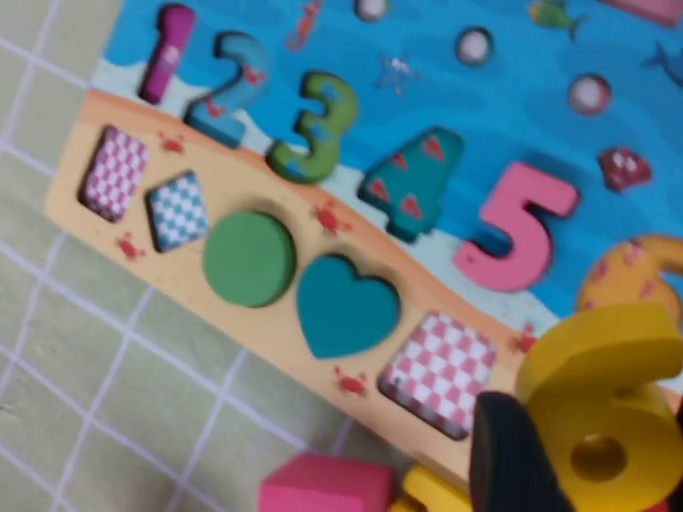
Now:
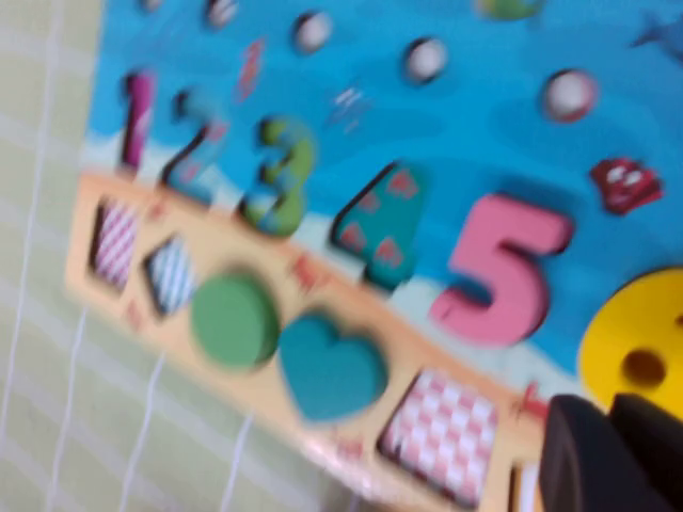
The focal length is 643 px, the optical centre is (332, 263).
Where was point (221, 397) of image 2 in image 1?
[214, 329]
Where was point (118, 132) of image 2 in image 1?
[142, 62]
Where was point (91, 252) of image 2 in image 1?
[84, 176]
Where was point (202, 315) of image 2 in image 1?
[217, 246]
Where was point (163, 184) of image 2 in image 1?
[184, 120]
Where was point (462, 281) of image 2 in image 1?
[483, 234]
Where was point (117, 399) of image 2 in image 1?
[88, 327]
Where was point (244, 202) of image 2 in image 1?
[274, 147]
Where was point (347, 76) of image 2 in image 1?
[398, 49]
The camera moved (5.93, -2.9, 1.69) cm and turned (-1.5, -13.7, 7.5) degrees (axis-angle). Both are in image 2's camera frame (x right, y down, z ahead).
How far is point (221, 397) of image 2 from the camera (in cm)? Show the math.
Match in image 1: (214, 329)
Lens distortion: small
Corrected for the turn = (214, 329) rotated by (1.5, 13.7, -7.5) degrees = (377, 316)
Shift in x = 377 - 221 = 156 px
Pixels from centre = 377 - 332 = 45 px
Depth = (focal length × move right - pixels from centre × move ahead) / shift = (643 × 5.93 - 45 × 1.69) / 156 = (3812.99 - 76.05) / 156 = 3736.94 / 156 = 24.0 cm
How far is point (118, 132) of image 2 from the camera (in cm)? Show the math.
Match in image 1: (142, 62)
Lens distortion: small
Corrected for the turn = (142, 62) rotated by (1.5, 13.7, -7.5) degrees = (275, 69)
Shift in x = 275 - 118 = 157 px
Pixels from centre = 275 - 332 = -57 px
Depth = (focal length × move right - pixels from centre × move ahead) / shift = (643 × 5.93 - (-57) × 1.69) / 157 = (3812.99 - (-96.33)) / 157 = 3909.32 / 157 = 24.9 cm
